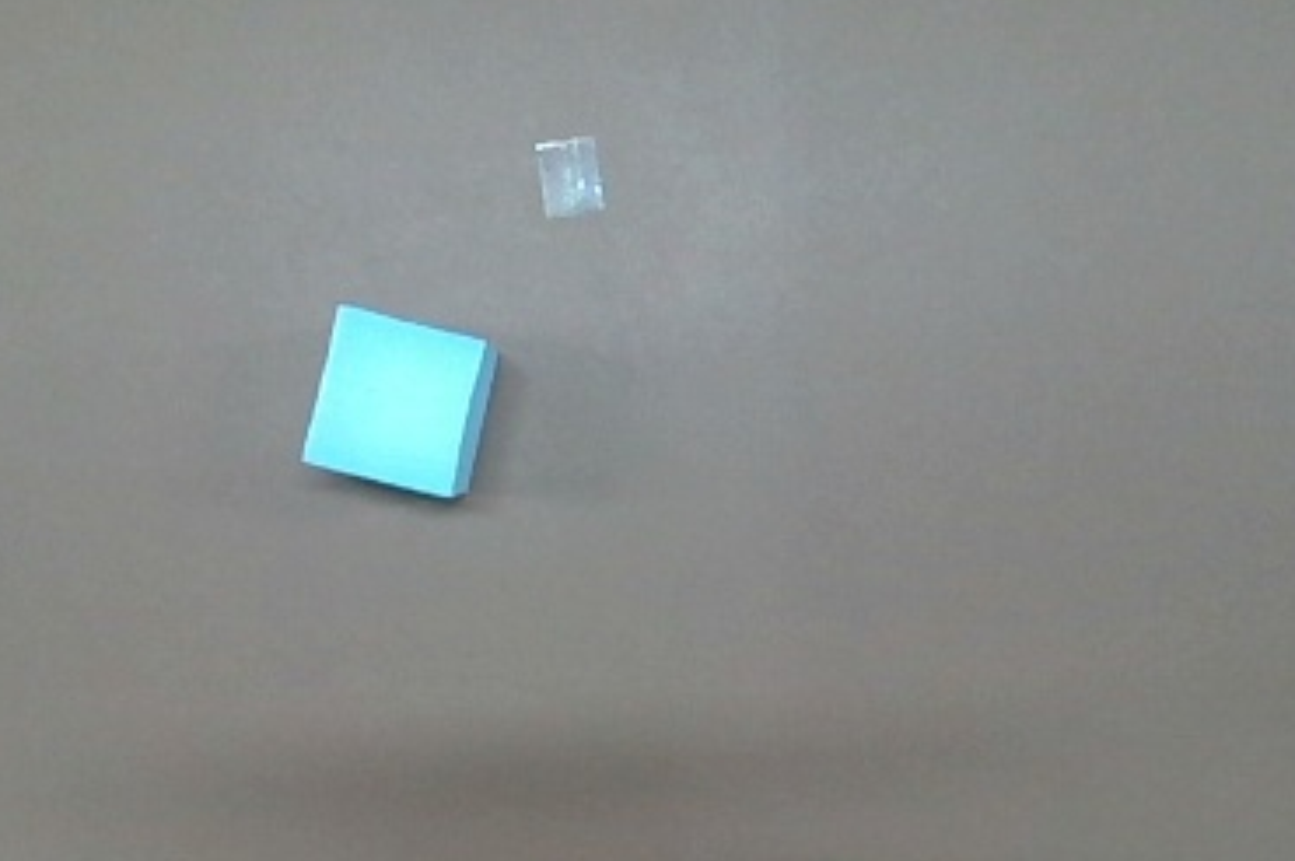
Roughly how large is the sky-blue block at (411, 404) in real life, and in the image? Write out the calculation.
Actual size ≈ 6.3 cm
Edge pixels: (319, 383), (479, 421)
Apparent size = √((479 - 319)² + (421 - 383)²) = 164 px
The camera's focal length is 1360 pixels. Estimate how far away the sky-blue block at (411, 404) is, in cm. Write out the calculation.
Distance from the camera = focal length × actual size / apparent size = 1360 × 6.3 / 164 = 52.2 cm
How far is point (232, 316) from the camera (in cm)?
56.6
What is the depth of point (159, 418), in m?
0.573
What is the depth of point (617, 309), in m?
0.557
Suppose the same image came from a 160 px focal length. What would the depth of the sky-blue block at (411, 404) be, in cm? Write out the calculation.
Distance from the camera = focal length × actual size / apparent size = 160 × 6.3 / 164 = 6.1 cm
